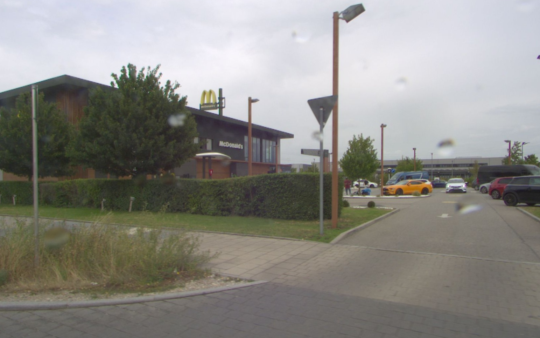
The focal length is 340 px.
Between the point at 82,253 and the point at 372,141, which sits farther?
the point at 372,141

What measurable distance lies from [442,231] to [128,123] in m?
11.9

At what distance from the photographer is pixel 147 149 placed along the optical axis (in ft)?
46.4

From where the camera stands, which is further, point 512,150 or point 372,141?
point 512,150

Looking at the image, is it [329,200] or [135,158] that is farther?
[135,158]

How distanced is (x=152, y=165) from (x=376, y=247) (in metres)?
10.5

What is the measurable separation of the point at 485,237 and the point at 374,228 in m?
2.66

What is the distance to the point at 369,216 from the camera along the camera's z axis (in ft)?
41.9

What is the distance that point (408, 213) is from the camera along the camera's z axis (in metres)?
14.1

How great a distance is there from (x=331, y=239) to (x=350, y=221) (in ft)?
12.4

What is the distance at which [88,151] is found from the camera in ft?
47.3

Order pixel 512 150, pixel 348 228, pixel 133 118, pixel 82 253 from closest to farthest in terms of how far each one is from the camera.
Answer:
1. pixel 82 253
2. pixel 348 228
3. pixel 133 118
4. pixel 512 150

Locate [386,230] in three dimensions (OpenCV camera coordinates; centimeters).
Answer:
(322, 163, 956)

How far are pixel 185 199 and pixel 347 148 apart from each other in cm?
1877

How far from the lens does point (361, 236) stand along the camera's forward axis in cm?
856

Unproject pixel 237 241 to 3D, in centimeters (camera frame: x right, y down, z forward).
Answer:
(-76, 162, 791)

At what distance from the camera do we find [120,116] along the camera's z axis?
1394 cm

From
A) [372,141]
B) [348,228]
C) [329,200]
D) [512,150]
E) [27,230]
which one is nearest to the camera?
[27,230]

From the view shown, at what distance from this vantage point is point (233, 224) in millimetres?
10524

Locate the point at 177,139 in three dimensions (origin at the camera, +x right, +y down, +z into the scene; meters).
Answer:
(-4.43, -1.35, 16.42)

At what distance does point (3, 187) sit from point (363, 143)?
26.5 metres

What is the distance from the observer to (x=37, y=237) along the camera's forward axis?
5.34 metres

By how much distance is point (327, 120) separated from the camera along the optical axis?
850 cm
